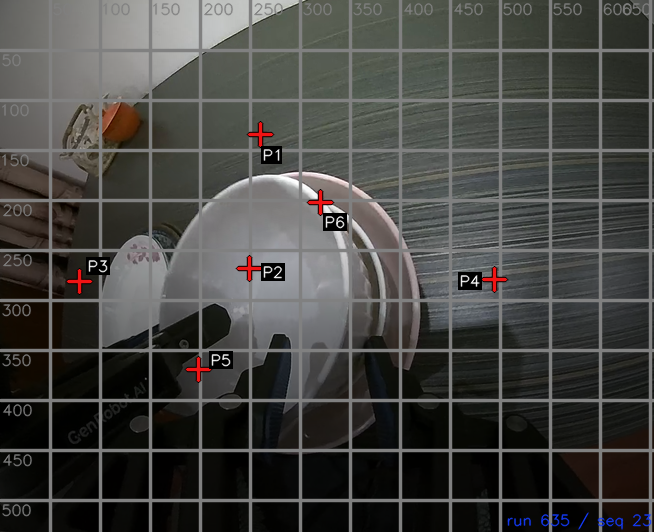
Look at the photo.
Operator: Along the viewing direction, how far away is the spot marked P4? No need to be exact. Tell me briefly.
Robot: The depth of the spot marked P4 is 179 millimeters.
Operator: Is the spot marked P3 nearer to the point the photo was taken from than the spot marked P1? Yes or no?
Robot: no
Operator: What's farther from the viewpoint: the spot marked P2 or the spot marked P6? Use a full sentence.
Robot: Between the spot marked P2 and the spot marked P6, the more distant from the lens is the spot marked P2.
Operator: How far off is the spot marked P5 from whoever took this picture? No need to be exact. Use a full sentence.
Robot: Measured from the camera, the spot marked P5 is 150 millimeters away.
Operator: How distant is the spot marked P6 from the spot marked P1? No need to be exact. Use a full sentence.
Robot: distance from the spot marked P1 to the spot marked P6 is roughly 221 millimeters
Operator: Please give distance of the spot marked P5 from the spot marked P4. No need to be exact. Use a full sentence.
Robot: distance from the spot marked P5 to the spot marked P4 is roughly 190 millimeters
